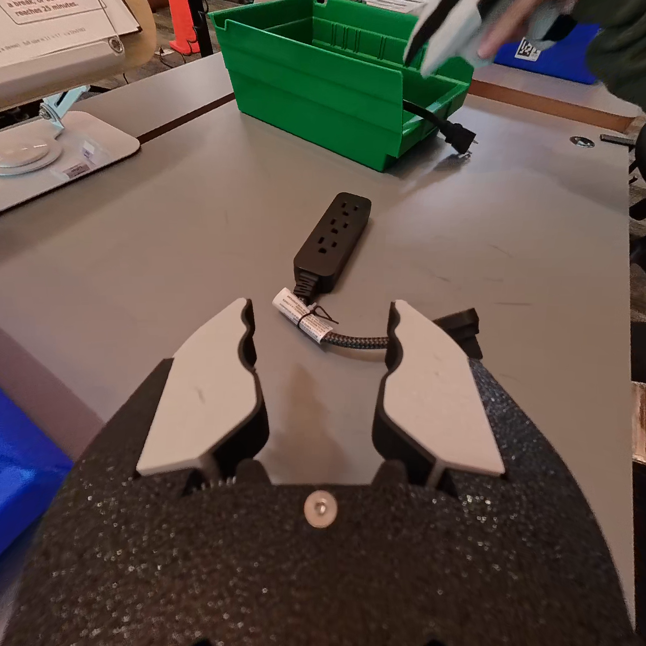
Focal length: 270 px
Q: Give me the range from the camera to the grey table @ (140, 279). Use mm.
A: 244 millimeters
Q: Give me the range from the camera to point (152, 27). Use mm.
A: 295 millimeters
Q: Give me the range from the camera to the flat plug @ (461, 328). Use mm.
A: 194 millimeters
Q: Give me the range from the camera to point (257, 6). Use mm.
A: 375 millimeters
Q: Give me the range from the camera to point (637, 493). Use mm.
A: 195 millimeters
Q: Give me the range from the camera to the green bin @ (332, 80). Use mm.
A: 303 millimeters
